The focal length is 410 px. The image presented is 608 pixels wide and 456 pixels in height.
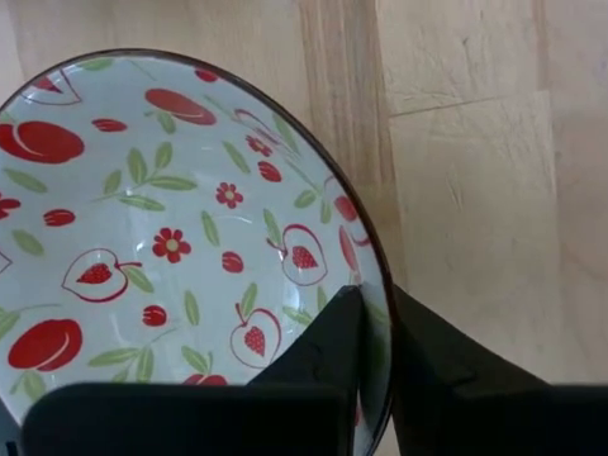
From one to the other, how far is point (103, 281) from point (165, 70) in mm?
77

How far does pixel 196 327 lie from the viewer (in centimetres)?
14.0

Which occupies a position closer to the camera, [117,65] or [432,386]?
[432,386]

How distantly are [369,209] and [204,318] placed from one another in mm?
66

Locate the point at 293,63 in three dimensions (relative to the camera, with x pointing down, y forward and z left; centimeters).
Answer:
(-5.1, 12.6, 0.3)

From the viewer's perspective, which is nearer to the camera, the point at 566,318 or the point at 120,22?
the point at 566,318

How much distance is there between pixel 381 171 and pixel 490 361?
7.3 centimetres

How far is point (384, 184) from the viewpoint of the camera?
0.408 feet

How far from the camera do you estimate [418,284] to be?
0.126 m

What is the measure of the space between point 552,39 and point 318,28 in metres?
0.065

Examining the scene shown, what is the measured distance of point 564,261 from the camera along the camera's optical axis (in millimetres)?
113

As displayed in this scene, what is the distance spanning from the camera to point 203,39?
0.437ft

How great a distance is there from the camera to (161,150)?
0.117 metres

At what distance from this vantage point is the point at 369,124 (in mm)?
123

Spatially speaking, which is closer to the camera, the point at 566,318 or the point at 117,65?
the point at 117,65

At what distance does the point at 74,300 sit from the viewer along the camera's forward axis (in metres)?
0.133

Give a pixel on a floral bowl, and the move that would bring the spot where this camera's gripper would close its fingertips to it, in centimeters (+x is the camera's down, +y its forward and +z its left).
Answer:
[158,228], offset (-1.9, 2.3, 6.2)

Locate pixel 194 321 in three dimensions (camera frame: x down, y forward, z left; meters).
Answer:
(0.032, 0.140, 0.037)
